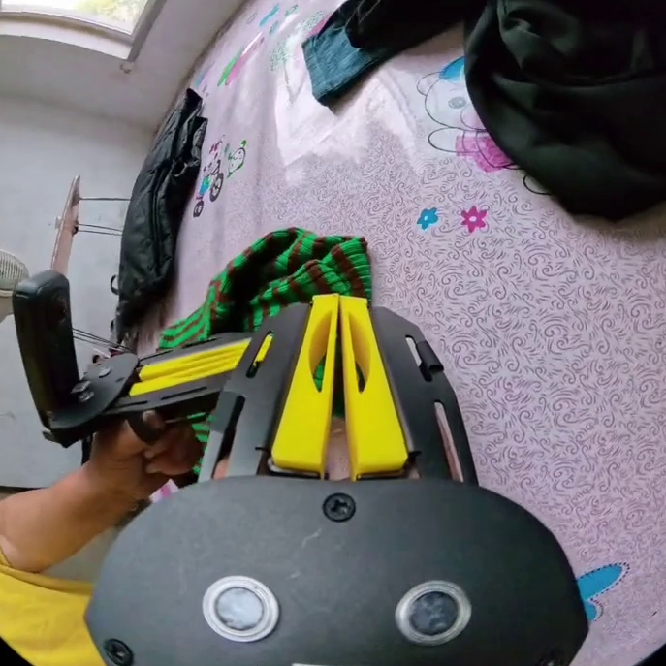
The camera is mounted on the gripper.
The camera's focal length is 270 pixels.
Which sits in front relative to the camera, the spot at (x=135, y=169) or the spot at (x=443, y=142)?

spot at (x=443, y=142)

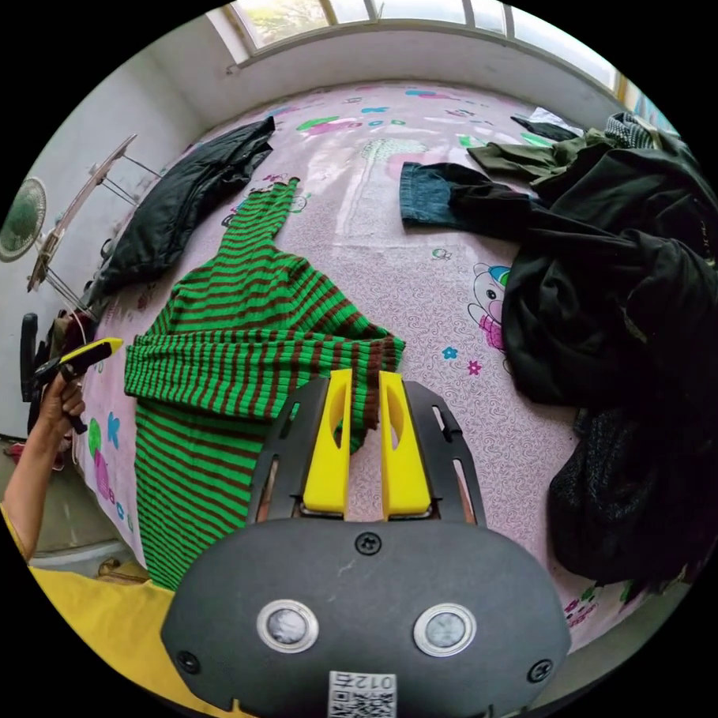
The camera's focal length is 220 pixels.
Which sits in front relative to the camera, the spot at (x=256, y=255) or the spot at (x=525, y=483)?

spot at (x=525, y=483)

